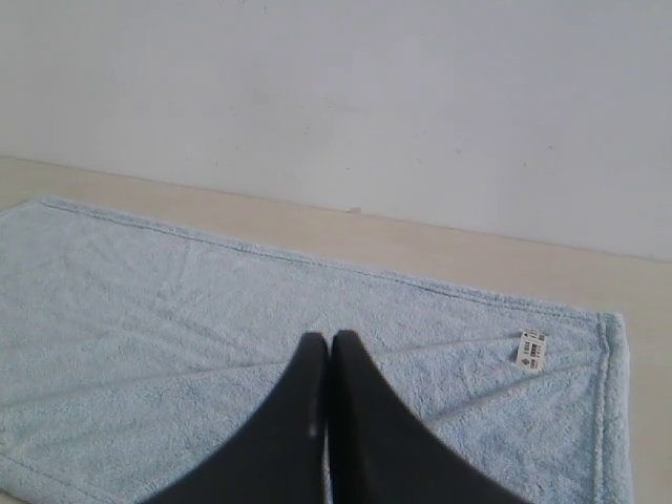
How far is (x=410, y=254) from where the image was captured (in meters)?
0.614

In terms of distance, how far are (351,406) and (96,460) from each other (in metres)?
0.319

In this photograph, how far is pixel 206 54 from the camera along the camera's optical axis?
27.98 inches

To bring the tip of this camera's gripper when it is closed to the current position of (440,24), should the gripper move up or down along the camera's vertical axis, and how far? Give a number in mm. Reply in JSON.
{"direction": "up", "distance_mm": 269}

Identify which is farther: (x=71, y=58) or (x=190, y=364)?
(x=71, y=58)

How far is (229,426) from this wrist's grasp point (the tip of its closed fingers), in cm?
27.2

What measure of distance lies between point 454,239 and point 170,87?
0.455m

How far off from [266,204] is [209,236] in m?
0.142

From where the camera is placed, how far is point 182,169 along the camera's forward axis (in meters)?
0.811

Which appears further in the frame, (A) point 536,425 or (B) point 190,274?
(B) point 190,274

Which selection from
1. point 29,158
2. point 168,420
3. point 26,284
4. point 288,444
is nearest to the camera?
point 288,444

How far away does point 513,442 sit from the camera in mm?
354

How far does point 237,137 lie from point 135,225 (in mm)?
195

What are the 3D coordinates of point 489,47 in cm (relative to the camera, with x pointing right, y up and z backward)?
(17.9, 20.8, -60.1)

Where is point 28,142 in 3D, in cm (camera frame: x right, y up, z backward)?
(-51.9, 14.7, -88.8)

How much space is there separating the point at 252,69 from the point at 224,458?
68.5cm

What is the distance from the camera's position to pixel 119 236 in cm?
63.2

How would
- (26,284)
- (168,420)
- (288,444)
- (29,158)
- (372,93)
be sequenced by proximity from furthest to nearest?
(29,158) > (372,93) > (26,284) > (168,420) > (288,444)

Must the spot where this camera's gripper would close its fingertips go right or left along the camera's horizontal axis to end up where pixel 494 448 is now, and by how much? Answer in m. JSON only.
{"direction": "right", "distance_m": 0.107}

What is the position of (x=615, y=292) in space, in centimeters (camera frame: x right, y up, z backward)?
(29.4, -6.7, -54.6)

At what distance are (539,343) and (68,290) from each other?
449 millimetres

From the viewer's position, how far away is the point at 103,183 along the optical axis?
32.10 inches

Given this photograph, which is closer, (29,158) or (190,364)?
(190,364)

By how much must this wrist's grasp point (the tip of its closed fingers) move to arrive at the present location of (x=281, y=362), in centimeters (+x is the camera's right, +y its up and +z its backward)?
(-4.2, -7.7, -30.0)

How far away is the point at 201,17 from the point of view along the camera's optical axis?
690 millimetres

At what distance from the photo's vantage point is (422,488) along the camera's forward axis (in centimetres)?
6.1

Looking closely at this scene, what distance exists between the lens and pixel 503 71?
607mm
